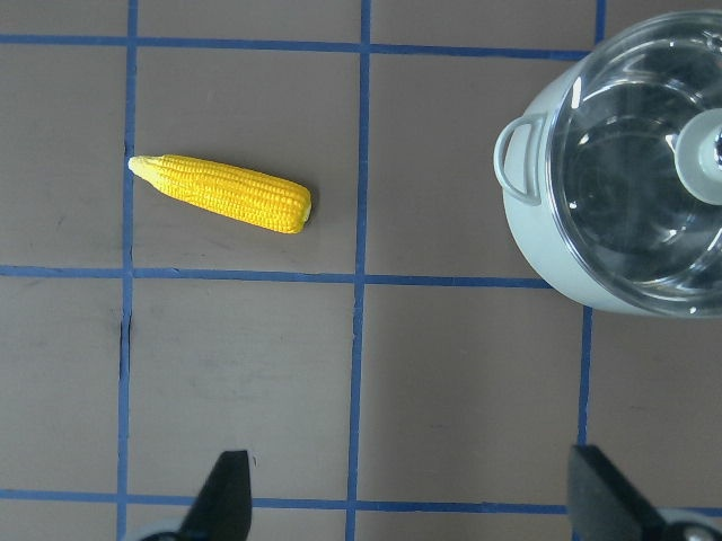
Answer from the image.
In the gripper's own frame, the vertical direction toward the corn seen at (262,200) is up.
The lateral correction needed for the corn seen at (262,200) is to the left.
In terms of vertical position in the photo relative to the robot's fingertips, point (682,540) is further down.
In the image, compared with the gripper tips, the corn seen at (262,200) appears higher.
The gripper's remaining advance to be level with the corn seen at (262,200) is 34.3 cm.
